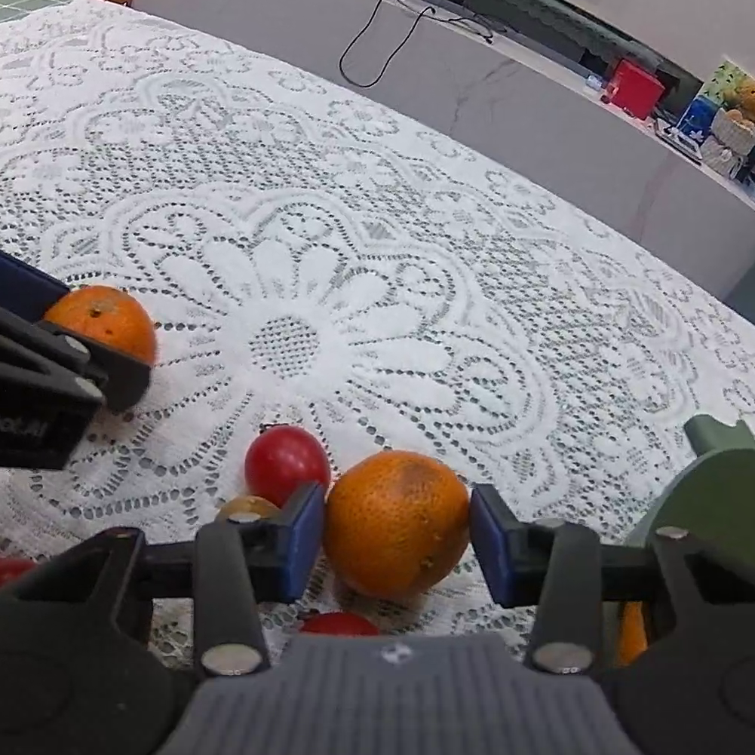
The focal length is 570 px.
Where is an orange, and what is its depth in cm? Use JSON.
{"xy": [397, 523], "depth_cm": 14.6}
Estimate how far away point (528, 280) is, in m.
0.343
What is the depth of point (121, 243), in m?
0.243
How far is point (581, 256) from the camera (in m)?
0.394
